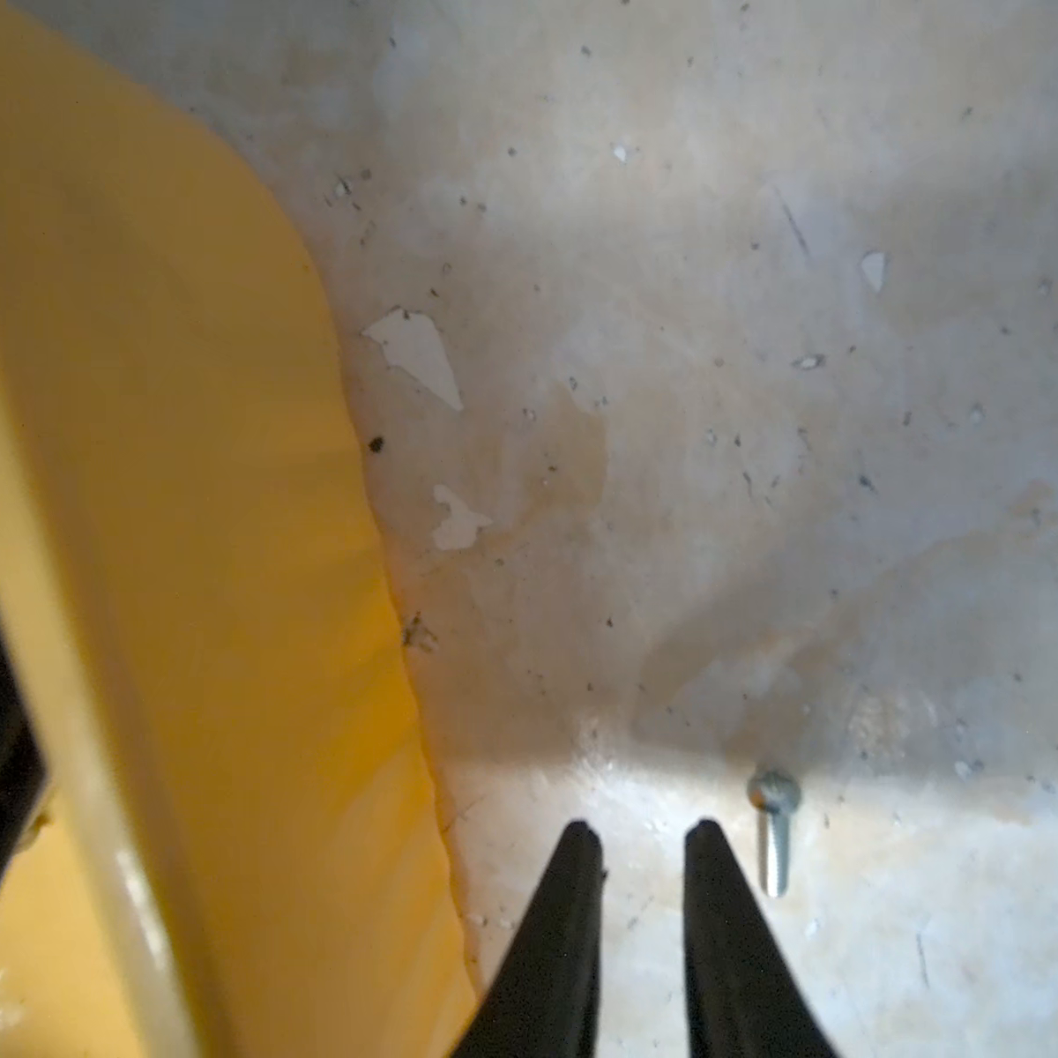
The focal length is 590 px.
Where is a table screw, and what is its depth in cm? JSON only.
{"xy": [772, 835], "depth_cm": 11.4}
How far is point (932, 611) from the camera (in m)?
0.102
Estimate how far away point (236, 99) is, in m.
0.100
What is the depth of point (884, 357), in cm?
9.5
